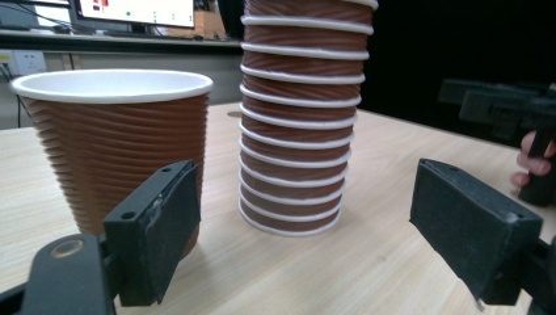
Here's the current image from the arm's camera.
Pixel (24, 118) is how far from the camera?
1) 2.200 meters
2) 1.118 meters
2) 1.118 meters
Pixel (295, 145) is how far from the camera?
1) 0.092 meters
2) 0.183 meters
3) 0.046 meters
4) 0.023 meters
2) 0.183 meters
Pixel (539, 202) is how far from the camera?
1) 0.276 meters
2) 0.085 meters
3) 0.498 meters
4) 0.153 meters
1) 0.276 meters
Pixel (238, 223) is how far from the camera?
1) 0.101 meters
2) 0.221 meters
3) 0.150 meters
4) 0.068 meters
2) 0.221 meters
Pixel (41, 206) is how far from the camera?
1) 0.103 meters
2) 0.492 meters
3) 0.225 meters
3) 0.225 meters
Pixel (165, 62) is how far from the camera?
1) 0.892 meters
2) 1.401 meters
2) 1.401 meters
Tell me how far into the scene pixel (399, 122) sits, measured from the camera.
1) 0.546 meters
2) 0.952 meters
1) 0.546 meters
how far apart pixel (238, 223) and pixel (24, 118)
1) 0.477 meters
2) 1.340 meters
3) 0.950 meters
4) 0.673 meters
2) 1.340 meters
